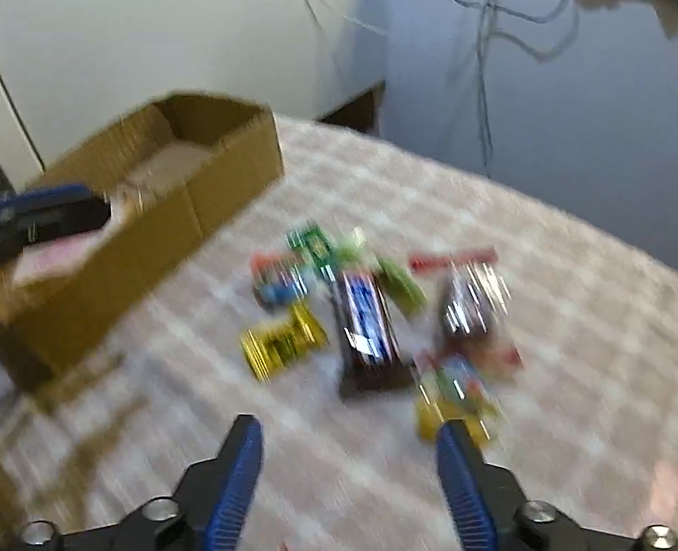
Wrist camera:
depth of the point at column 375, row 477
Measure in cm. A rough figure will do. about 19 centimetres
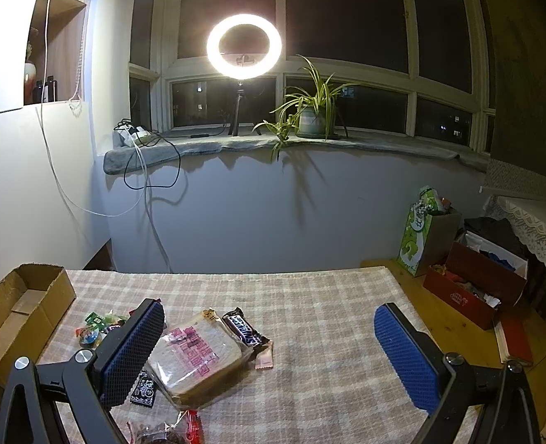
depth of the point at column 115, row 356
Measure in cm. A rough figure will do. about 6 centimetres
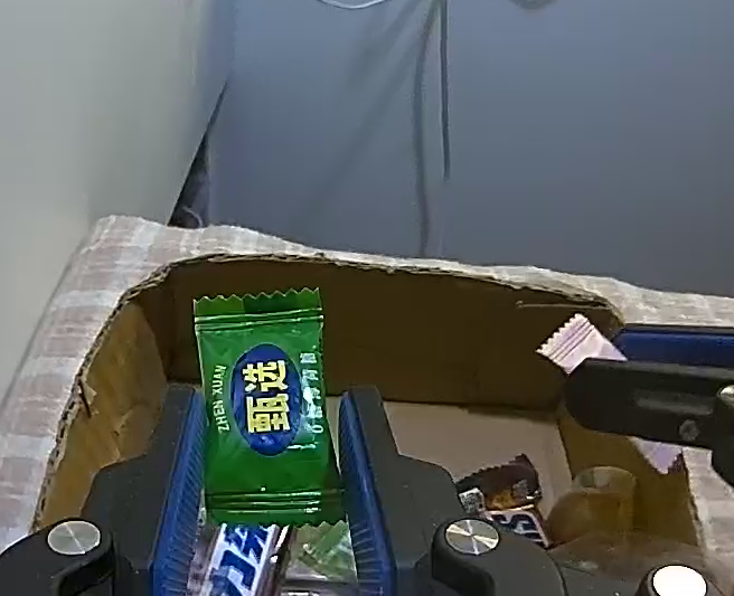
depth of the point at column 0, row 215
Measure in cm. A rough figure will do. about 22 centimetres
